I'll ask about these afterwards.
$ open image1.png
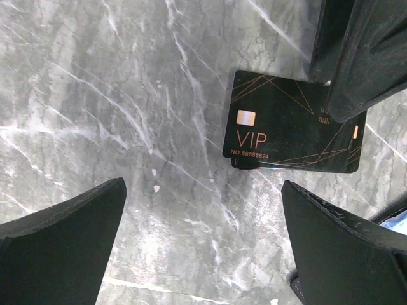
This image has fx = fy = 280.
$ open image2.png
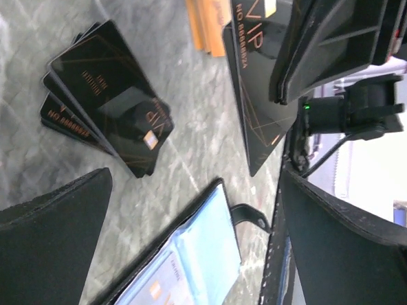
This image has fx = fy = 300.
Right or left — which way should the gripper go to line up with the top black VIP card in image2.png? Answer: left
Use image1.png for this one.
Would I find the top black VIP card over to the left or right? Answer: right
